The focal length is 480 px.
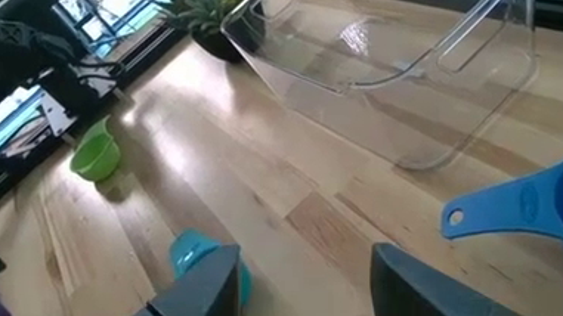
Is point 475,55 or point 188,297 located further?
point 475,55

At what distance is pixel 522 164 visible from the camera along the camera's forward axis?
1.145ft

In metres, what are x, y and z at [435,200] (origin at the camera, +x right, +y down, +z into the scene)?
(0.116, 0.032, 0.364)

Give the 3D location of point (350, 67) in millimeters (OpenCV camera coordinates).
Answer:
(74, -98, 524)

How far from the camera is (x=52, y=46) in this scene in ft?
2.33

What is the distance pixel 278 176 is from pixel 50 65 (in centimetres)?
45.2

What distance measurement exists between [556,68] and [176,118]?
434 mm

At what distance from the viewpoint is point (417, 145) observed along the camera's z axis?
0.40 m

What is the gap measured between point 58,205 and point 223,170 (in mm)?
275

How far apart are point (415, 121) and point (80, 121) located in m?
0.58

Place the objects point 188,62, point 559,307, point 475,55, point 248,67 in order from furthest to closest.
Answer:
point 188,62 → point 248,67 → point 475,55 → point 559,307

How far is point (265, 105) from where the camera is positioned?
21.79 inches

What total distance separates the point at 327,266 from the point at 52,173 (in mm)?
513

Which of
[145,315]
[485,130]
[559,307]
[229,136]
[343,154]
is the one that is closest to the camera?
[145,315]

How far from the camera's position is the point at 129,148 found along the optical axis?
64.3 cm

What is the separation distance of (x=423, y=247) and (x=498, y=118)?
0.13m

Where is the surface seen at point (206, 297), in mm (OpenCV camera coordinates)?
(-12, 22, 74)

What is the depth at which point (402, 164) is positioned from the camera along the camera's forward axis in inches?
15.79

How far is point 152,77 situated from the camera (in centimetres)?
75.4

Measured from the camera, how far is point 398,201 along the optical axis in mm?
379

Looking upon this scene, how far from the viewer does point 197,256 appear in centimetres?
40.3

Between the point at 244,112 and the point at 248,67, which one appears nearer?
the point at 244,112
